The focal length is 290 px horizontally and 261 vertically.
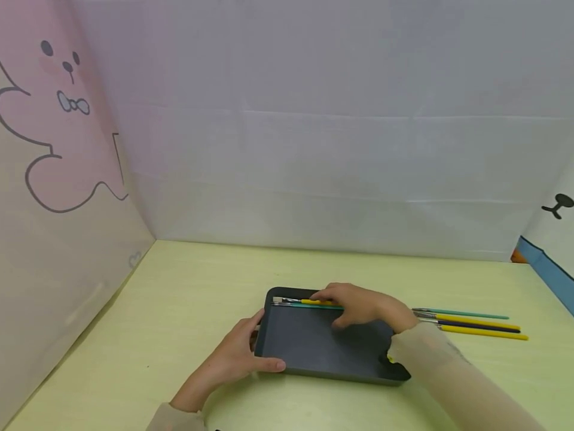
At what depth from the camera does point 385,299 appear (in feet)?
1.515

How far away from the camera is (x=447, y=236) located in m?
0.695

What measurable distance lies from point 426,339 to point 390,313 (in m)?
0.062

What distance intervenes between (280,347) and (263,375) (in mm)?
58

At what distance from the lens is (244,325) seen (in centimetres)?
51.4

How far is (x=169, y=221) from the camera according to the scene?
734mm

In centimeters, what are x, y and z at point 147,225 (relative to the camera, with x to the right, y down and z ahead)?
(-37.8, 2.9, 75.9)

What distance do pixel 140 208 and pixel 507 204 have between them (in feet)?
2.873

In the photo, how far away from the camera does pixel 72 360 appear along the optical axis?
1.727 feet

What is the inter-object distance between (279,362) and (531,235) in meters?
0.653

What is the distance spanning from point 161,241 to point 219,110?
432 millimetres

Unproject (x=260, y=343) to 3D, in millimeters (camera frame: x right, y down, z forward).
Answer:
(-52, 277, 554)

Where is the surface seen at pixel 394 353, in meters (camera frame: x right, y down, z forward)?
(0.158, 0.225, 0.429)

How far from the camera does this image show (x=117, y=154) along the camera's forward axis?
691 millimetres

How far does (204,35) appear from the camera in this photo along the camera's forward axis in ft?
1.748

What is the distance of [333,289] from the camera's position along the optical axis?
0.537 m

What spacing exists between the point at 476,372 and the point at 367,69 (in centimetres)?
54.5

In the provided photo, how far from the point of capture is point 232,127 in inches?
23.05
